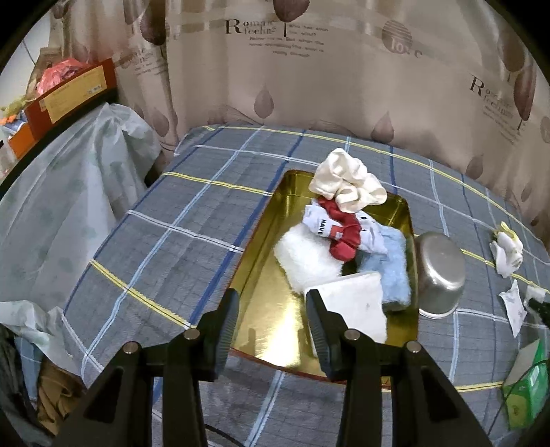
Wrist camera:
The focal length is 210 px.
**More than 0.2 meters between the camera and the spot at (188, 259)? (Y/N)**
Y

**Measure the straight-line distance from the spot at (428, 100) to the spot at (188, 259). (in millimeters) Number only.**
537

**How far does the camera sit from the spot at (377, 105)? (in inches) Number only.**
13.4

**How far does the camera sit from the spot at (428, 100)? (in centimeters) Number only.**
27.8

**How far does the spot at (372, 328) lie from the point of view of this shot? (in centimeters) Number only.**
15.6

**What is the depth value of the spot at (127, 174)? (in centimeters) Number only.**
61.3

